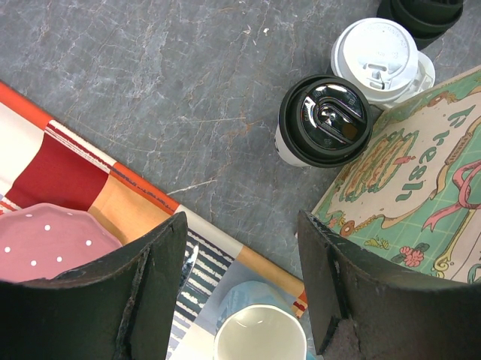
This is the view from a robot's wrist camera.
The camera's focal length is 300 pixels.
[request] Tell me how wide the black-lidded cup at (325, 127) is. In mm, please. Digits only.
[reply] 83
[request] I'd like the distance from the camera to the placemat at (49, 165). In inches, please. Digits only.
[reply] 14.1
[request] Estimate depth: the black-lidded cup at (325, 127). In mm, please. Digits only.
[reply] 264
